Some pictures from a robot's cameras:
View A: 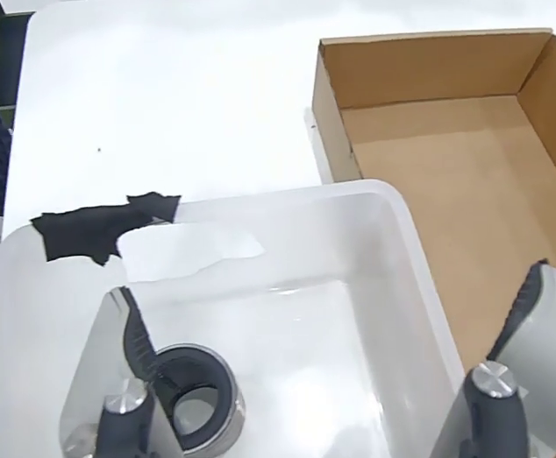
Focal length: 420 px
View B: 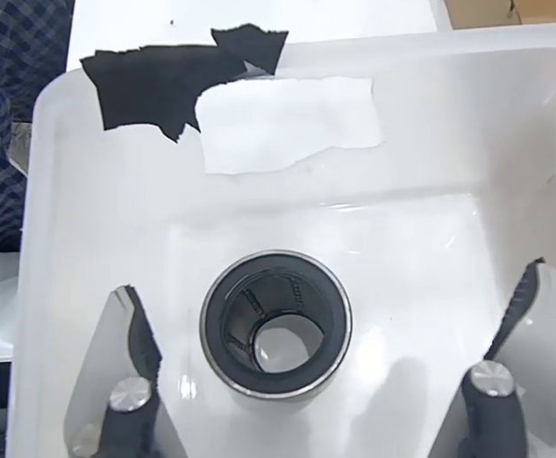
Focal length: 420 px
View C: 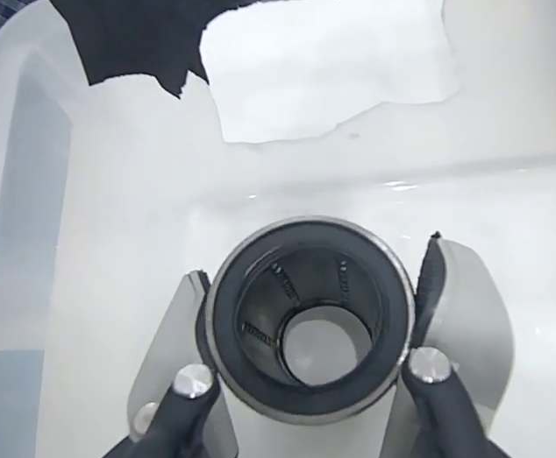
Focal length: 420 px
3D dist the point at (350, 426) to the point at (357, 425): 0.1 inches
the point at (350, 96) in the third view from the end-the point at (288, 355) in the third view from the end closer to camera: The point at (288, 355) in the third view from the end
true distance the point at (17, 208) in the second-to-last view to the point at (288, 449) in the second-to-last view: 17.5 inches
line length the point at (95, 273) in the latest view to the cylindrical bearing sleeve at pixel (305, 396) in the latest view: 3.5 inches
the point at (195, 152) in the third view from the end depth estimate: 14.2 inches
